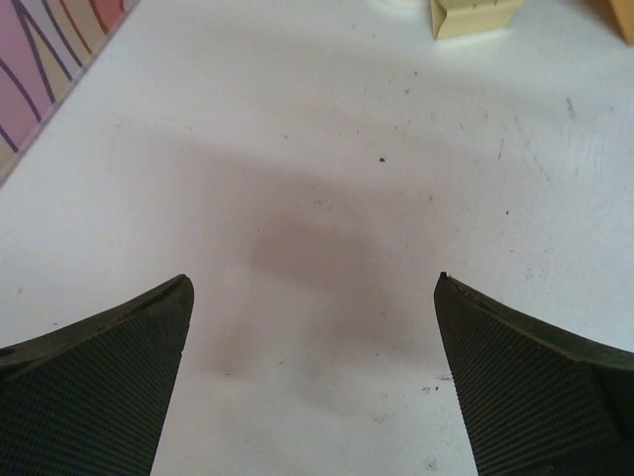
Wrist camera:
Prompt: What's the camera depth reading for the spot at pixel (x=475, y=375)?
Response: The spot at pixel (x=475, y=375) is at a depth of 11.3 cm.

Prompt: Can you tell how far the spot at pixel (x=313, y=418) is from the camera?
Response: The range from the camera to the spot at pixel (x=313, y=418) is 18.0 cm.

Prompt: please estimate depth for the spot at pixel (x=557, y=81)
Response: The estimated depth of the spot at pixel (x=557, y=81) from the camera is 24.7 cm.

Prompt: Estimate how far from the lens the yellow block located at (x=474, y=15) is.
Response: The z-distance from the camera to the yellow block located at (x=474, y=15) is 24.6 cm.

Prompt: Work out how far the spot at pixel (x=454, y=249) is from the camera's viewpoint.
Response: The spot at pixel (x=454, y=249) appears at a camera distance of 20.9 cm.

Prompt: Is the spot at pixel (x=477, y=414) further back in the scene than the spot at pixel (x=62, y=25)?
Response: no

